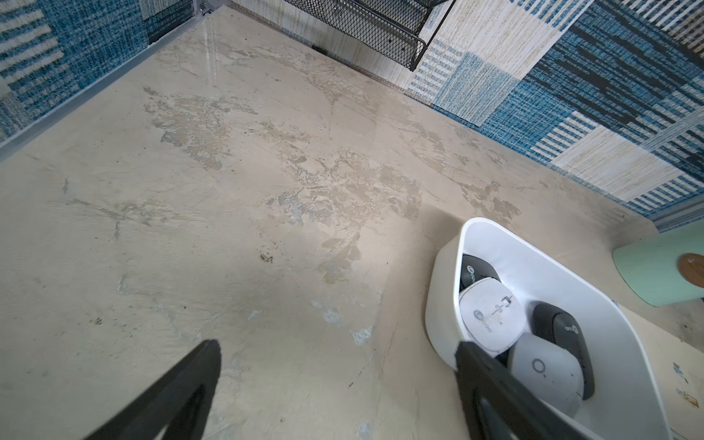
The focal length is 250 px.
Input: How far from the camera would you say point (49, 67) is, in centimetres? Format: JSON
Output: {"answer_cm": 28.3}
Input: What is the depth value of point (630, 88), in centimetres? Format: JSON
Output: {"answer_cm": 46.7}
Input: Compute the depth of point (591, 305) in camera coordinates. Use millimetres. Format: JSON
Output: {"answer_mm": 298}
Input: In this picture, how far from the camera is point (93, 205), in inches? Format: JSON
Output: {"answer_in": 8.7}
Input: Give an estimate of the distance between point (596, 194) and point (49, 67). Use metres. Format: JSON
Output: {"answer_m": 0.991}
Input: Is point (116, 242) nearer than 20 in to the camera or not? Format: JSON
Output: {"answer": true}
